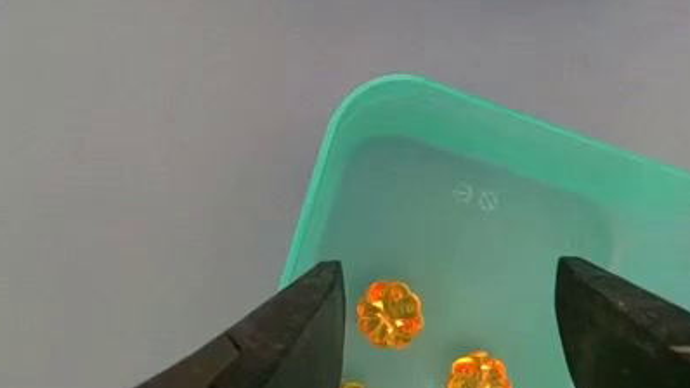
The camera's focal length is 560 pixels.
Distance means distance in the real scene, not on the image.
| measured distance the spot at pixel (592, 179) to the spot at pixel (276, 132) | 4.3 in |
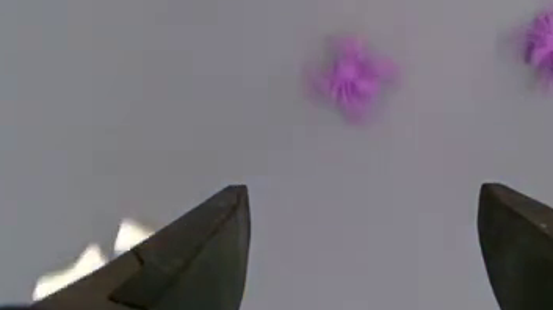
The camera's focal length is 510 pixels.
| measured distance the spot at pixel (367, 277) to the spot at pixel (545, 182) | 3.0 in |
